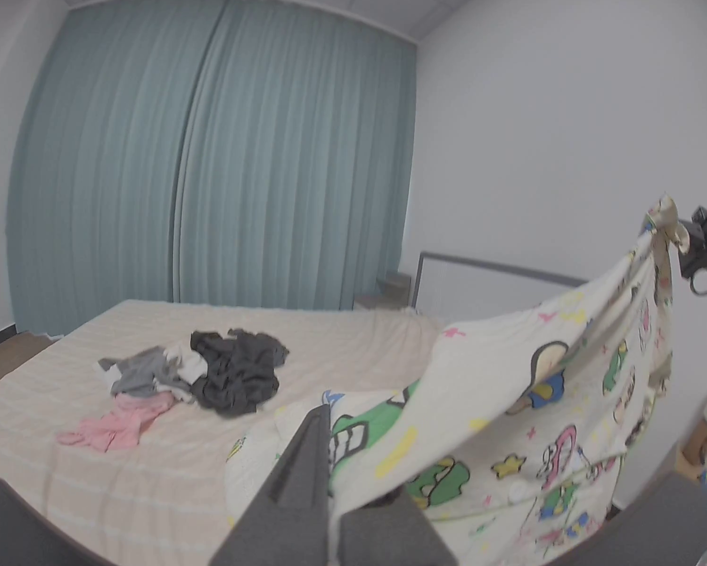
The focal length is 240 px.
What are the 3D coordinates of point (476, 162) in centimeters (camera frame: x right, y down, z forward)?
(74.1, -70.6, 128.9)

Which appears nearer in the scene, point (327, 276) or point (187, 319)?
point (187, 319)

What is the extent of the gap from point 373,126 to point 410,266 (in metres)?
1.16

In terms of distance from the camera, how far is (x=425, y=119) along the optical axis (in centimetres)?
174.9

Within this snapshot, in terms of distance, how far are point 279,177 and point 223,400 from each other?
1.48 meters

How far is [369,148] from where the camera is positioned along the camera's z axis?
177.2cm

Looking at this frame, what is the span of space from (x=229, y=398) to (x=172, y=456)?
0.19 m

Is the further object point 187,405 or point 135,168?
point 135,168

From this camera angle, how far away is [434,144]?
5.431ft

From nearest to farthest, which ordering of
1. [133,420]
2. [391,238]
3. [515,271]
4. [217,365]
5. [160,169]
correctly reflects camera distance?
[133,420] → [217,365] → [515,271] → [160,169] → [391,238]

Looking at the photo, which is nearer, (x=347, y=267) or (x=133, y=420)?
(x=133, y=420)

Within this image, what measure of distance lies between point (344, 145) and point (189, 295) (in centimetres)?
157.0

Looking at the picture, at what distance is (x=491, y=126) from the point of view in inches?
45.84

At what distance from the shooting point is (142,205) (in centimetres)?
121.9

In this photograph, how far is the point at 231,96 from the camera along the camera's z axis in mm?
1302

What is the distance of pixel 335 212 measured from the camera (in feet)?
5.82

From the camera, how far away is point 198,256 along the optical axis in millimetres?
1446

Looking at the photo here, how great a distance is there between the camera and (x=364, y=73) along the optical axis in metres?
1.62

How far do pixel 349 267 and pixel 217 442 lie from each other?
1611 millimetres

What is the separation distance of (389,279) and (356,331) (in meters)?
0.87

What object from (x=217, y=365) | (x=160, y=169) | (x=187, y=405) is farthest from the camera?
(x=160, y=169)

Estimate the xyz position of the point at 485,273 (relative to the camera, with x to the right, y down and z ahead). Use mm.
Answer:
(700, -49, 1215)

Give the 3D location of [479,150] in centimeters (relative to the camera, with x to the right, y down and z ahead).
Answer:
(75.8, -78.1, 126.7)
